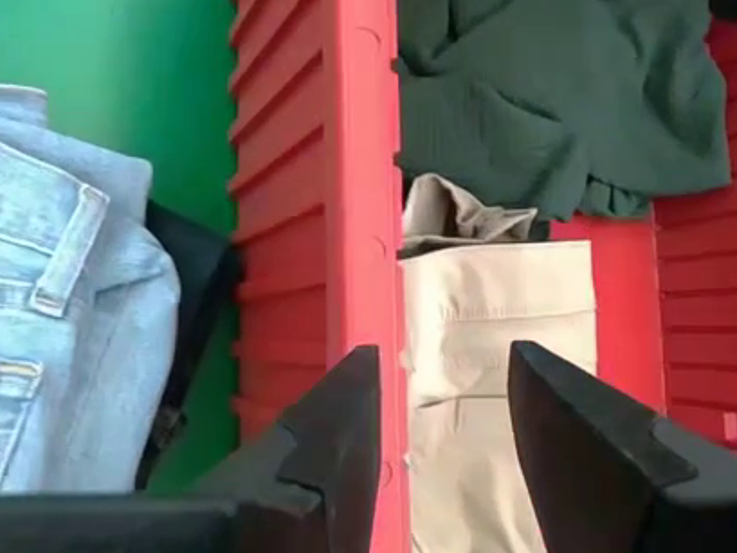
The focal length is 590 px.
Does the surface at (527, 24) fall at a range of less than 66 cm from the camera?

yes

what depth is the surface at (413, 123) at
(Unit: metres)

0.42

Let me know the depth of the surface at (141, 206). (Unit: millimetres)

296

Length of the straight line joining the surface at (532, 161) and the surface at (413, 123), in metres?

0.11

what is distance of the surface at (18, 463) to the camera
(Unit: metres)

0.22

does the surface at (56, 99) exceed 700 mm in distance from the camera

no

